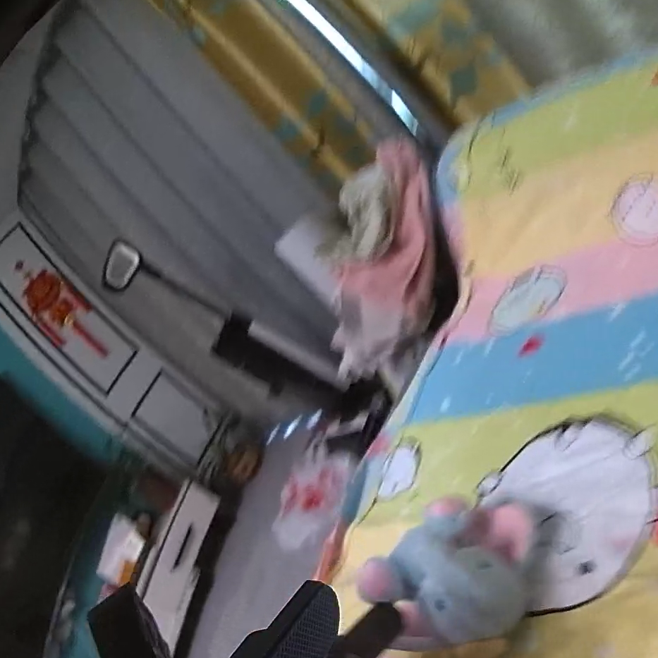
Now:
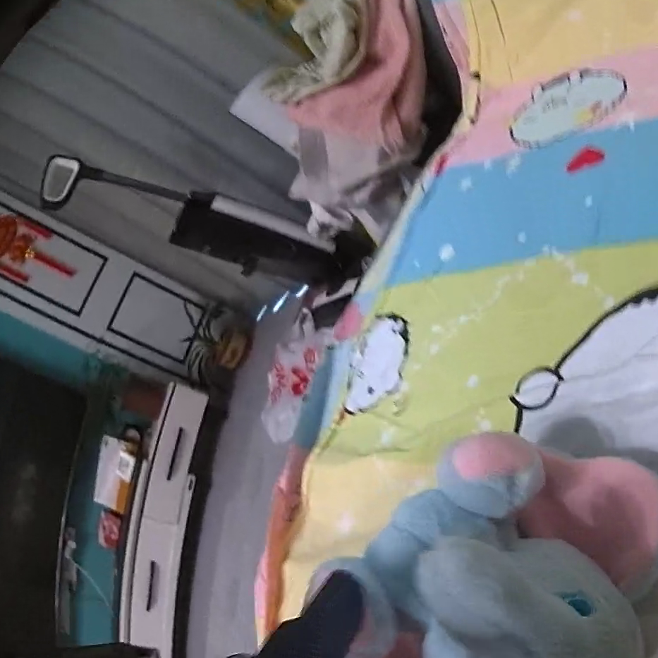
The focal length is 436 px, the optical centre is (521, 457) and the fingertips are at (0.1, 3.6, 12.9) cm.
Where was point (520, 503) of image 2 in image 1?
[459, 529]
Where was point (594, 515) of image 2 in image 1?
[499, 535]
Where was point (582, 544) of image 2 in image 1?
[498, 543]
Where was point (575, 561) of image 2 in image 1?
[488, 553]
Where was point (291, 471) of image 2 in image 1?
[336, 534]
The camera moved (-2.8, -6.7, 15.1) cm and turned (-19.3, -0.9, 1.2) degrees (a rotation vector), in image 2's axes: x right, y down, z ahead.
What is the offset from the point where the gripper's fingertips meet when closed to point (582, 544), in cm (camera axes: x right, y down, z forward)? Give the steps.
Same point in image 1: (498, 543)
Lens distortion: small
Without the rotation = (498, 543) rotated by (19.3, 0.9, -1.2) degrees = (505, 395)
Disparity in y = 395 - 544 = -149 px
Pixels from centre = 395 - 457 = -62 px
Depth = (focal length * move down - pixels from centre * move ahead) / disparity = (436 * (-6.7) - (-62) * 15.1) / (-149) = (-2921.2 - (-936.2)) / (-149) = -1985 / (-149) = 13.3 cm
Right of the camera = (x - centre x) * depth / focal length = (582 - 521) * 13.3 / 436 = 1.9 cm
Down from the camera = (y - centre y) * depth / focal length = (544 - 457) * 13.3 / 436 = 2.7 cm
From the fingertips = (right, down, depth) - fingertips = (1.9, 2.7, 13.3) - (0.1, 3.6, 12.9) = (1.8, -0.9, 0.4) cm
Between the fingers? maybe
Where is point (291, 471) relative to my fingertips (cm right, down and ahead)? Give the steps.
Same point in image 1: (336, 534)
Lens distortion: too large to triangulate
Estimated depth ≈ 25.8 cm
Right of the camera ≈ -15.1 cm
Down from the camera ≈ 0.9 cm
From the fingertips = (right, down, depth) - fingertips = (-15.1, 0.9, 25.8) - (0.1, 3.6, 12.9) = (-15.2, -2.7, 12.9) cm
Between the fingers? no
